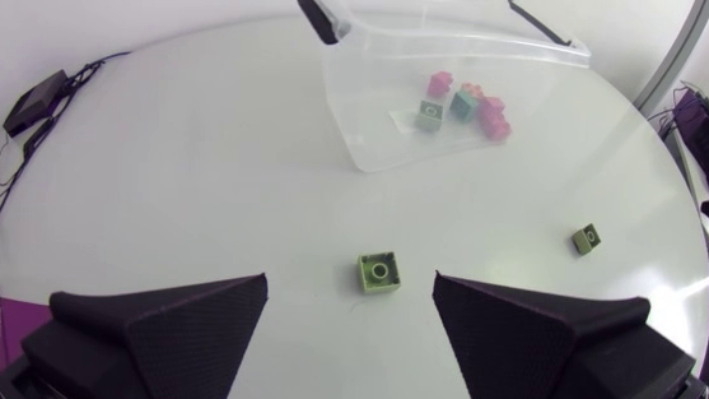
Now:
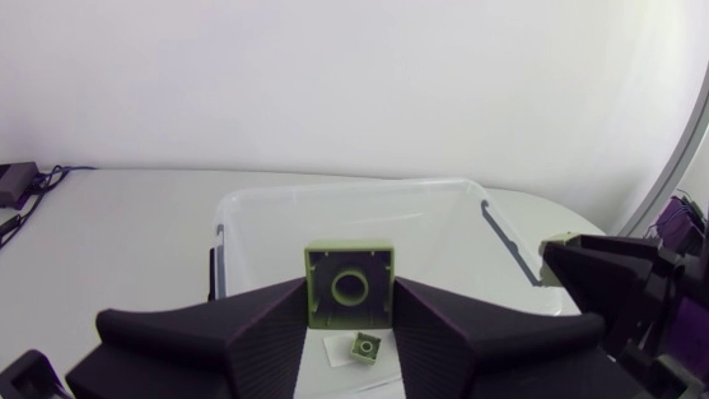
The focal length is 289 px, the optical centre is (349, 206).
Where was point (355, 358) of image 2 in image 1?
[421, 124]
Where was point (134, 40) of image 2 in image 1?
out of view
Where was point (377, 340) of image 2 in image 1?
[439, 107]
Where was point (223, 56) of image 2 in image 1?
out of view
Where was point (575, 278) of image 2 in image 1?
moved
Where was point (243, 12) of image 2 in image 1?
out of view
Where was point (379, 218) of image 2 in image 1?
out of view
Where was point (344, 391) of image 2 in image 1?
[417, 153]
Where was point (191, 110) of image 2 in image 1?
out of view
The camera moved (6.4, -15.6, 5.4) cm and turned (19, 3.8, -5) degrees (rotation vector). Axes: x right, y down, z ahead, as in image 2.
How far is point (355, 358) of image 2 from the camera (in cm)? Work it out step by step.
Same point in image 1: (421, 124)
Lens distortion: too large to triangulate
Depth by eye ≈ 30.9 cm
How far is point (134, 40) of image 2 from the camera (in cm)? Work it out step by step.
Same point in image 1: out of view, so can't triangulate
Depth by eye ≈ 32.9 cm
